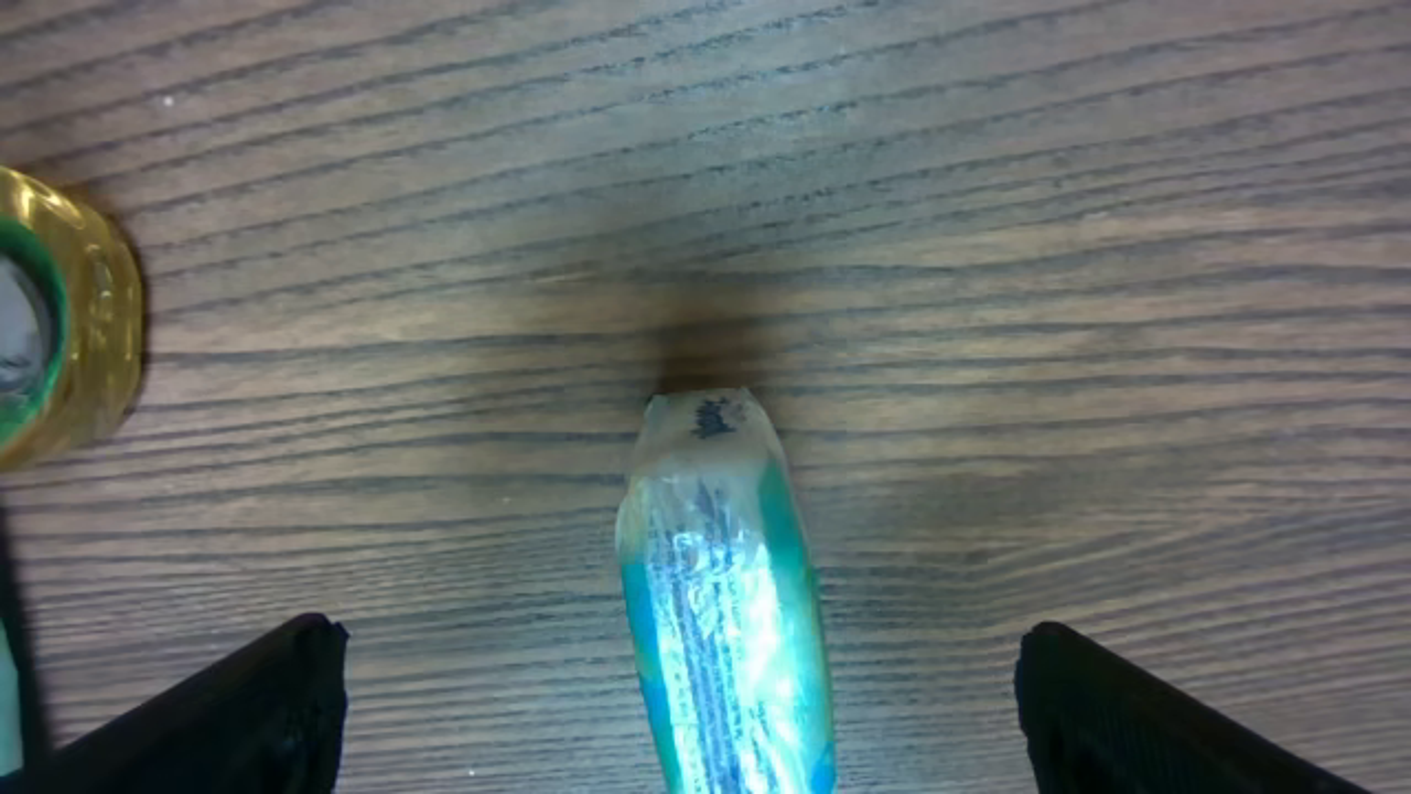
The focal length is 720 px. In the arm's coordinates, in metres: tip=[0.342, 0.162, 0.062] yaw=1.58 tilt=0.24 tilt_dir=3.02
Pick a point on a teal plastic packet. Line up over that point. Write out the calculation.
Teal plastic packet: pixel (713, 550)
Going straight down, the gripper lands at: (695, 613)
Gap right in the picture ≈ 0.003 m
Gap up in the picture ≈ 0.009 m
Picture right, in the arm's axes = (cos(yaw), sin(yaw)) = (cos(1.58), sin(1.58)) = (-0.009, 1.000)
Picture up, in the arm's axes = (-sin(yaw), cos(yaw)) = (-1.000, -0.009)
Move = gap right · picture right + gap up · picture up = 0.003 · (-0.009, 1.000) + 0.009 · (-1.000, -0.009) = (-0.009, 0.003) m
Goal = tip + move = (0.342, 0.162) + (-0.009, 0.003) = (0.333, 0.165) m
Length of the move = √((-0.009)² + 0.003²) = 0.009 m
Lined up before the move (within 0.02 m)? 0.009 < 0.02, so yes
